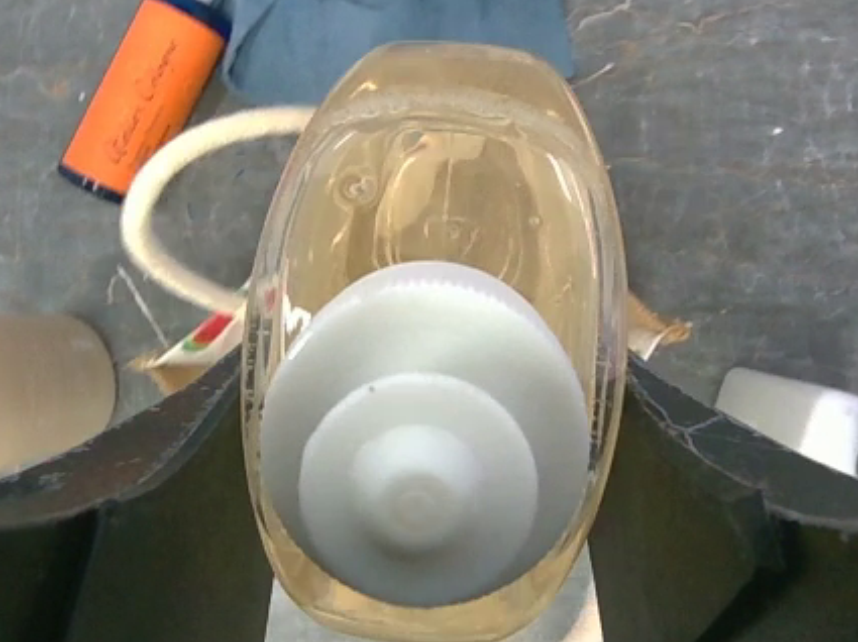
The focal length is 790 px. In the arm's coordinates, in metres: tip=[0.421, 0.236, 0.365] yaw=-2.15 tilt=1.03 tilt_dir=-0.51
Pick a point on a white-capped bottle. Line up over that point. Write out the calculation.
White-capped bottle: pixel (435, 330)
Spot straight below the gripper: (432, 345)
Offset right in the image: about 0.008 m
Offset up in the image: about 0.000 m
Image right, in the arm's axes = (cos(yaw), sin(yaw)) = (cos(-2.15), sin(-2.15)) = (-0.547, -0.837)
Image up, in the arm's axes = (-sin(yaw), cos(yaw)) = (0.837, -0.547)
Move = offset right * image right + offset up * image up = 0.008 * (-0.547, -0.837) + 0.000 * (0.837, -0.547) = (-0.004, -0.007) m
New position = tip + move = (0.421, 0.236) + (-0.004, -0.007) = (0.417, 0.229) m
Length of the move = sqrt((-0.004)^2 + (-0.007)^2) = 0.008 m
Lined up to begin with (within 0.02 m)? 0.008 < 0.02, so yes
